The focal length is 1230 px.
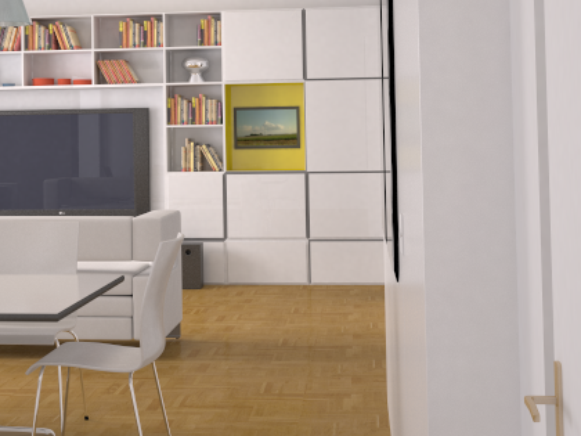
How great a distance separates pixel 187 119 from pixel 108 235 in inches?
155

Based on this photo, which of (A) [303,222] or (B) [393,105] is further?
(A) [303,222]

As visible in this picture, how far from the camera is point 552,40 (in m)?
1.62

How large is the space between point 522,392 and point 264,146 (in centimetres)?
918

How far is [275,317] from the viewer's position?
914 centimetres

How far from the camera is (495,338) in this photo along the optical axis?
7.50 ft

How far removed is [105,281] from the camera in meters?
5.16

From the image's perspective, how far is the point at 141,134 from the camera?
11.4 m

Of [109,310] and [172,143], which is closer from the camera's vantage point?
[109,310]

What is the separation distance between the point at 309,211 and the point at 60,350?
6352 mm

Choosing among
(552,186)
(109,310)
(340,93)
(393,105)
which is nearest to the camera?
(552,186)

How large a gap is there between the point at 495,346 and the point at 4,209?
31.8ft

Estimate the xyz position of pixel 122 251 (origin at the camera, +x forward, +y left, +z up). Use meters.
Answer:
(7.35, 1.01, -0.20)

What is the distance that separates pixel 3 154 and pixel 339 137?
3177mm

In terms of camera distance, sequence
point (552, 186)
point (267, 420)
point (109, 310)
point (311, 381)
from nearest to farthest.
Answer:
point (552, 186) < point (267, 420) < point (311, 381) < point (109, 310)

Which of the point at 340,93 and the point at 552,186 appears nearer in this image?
the point at 552,186

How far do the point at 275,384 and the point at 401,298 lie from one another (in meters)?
3.21

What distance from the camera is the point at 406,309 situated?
3279 millimetres

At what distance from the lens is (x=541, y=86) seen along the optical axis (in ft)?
5.68

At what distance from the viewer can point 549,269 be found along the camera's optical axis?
1748 millimetres

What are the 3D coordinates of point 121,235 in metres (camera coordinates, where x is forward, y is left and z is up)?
(7.34, 1.01, -0.11)

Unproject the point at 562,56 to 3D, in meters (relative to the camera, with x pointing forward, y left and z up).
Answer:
(1.55, -0.34, 0.20)

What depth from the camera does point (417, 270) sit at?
2.57 metres
